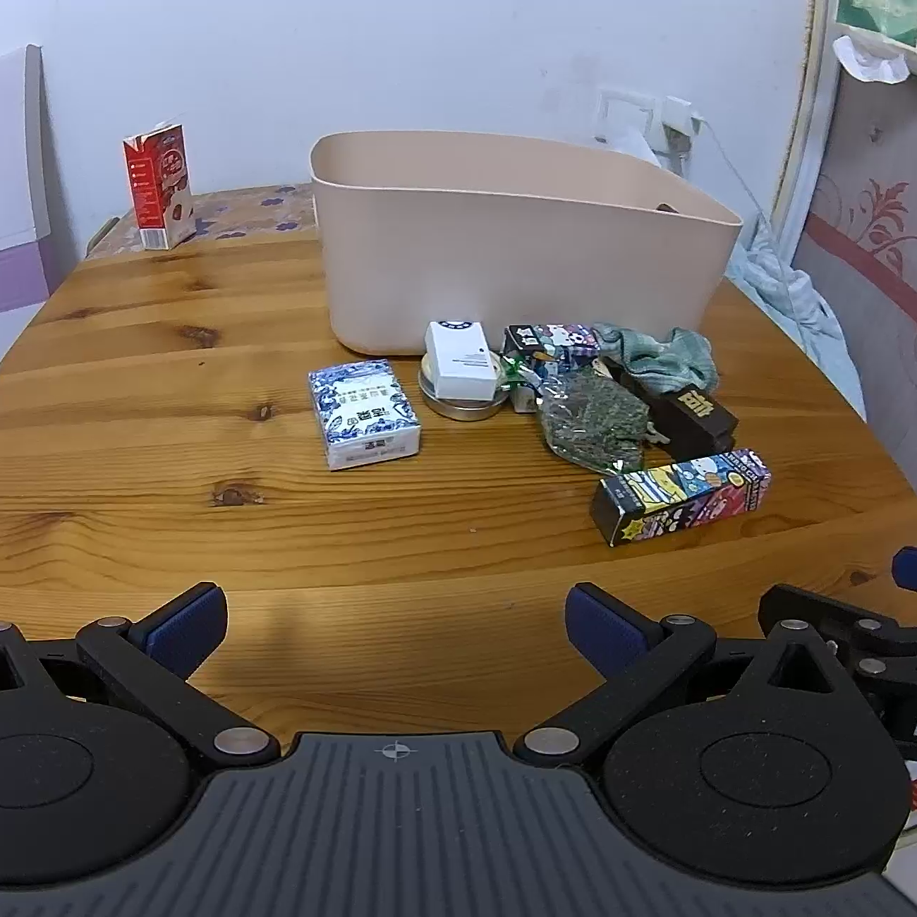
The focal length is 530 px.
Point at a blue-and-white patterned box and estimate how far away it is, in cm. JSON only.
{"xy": [364, 413], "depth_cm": 26.5}
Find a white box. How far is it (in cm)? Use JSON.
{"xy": [463, 360], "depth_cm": 27.6}
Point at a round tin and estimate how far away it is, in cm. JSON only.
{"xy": [463, 404], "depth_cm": 28.7}
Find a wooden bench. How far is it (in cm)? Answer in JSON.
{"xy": [117, 437], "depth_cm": 28.3}
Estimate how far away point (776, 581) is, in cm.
21.8
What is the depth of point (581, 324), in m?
0.313
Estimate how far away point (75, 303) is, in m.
0.409
